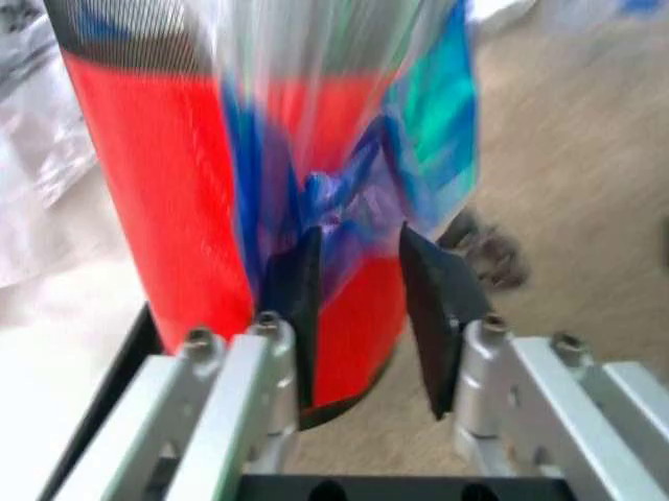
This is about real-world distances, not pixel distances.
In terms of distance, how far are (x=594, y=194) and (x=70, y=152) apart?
1.785 ft

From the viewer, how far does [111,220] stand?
386mm

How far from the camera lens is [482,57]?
584 millimetres

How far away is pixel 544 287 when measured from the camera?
12.98 inches

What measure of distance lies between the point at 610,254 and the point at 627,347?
0.254 feet

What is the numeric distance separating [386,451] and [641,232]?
29.2 cm

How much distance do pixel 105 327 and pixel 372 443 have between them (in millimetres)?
318

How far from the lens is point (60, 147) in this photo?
0.324 meters

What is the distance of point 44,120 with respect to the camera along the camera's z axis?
1.024ft

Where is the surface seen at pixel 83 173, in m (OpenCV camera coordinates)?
(-0.256, -0.061, 0.343)

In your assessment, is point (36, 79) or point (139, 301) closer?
point (36, 79)

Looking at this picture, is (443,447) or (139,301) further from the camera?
(139,301)

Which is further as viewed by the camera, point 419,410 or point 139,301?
point 139,301

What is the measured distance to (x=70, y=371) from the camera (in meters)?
0.357

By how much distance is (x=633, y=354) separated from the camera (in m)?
0.276

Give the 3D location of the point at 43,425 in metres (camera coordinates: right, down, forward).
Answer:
(-0.288, 0.128, 0.334)

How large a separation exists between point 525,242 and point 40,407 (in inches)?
20.08

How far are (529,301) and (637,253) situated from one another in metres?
0.102

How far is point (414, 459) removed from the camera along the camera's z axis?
0.284 metres

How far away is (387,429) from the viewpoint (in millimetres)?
304

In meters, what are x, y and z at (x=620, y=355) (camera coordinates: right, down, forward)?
(0.236, 0.063, 0.278)
